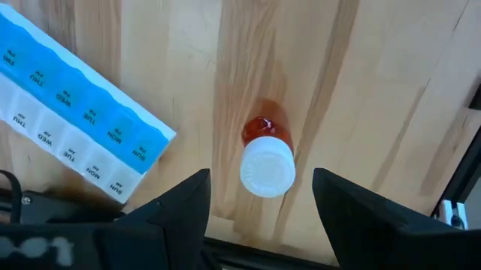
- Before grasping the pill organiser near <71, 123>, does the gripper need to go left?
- yep
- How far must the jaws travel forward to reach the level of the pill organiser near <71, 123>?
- The pill organiser near <71, 123> is 10.9 cm ahead.
